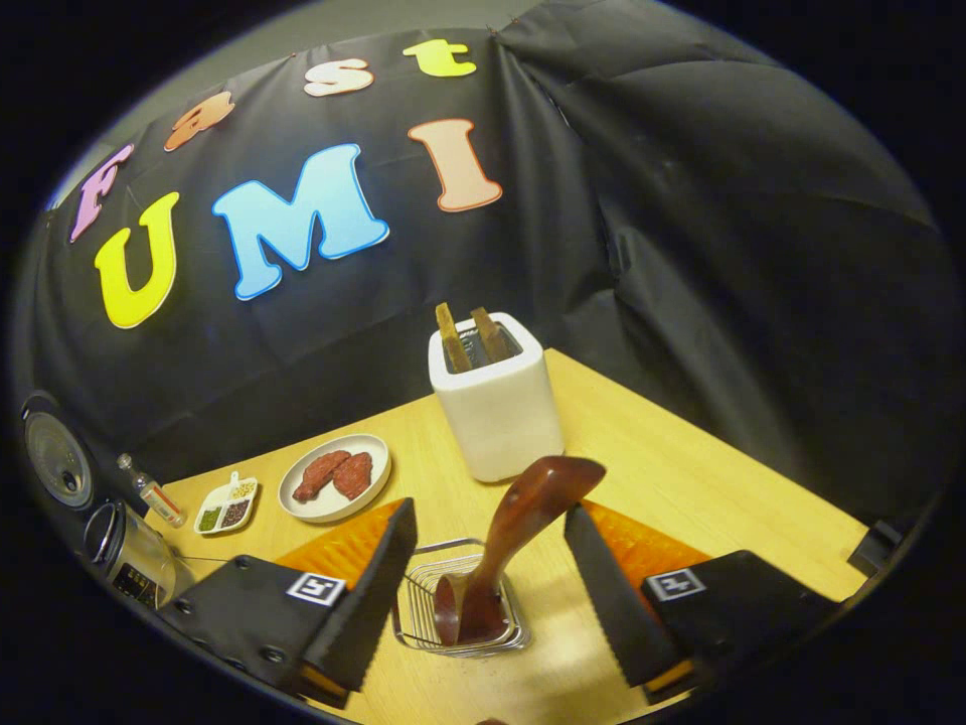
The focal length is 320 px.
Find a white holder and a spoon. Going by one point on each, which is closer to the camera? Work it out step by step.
White holder: pixel (496, 399), depth ≈ 31.0 cm
Spoon: pixel (558, 479), depth ≈ 11.4 cm
Depths: 11.4 < 31.0
Closer: spoon
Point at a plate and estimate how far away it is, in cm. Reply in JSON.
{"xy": [366, 441], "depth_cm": 50.0}
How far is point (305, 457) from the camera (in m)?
0.481
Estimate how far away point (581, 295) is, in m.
0.809
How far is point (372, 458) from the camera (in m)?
0.467
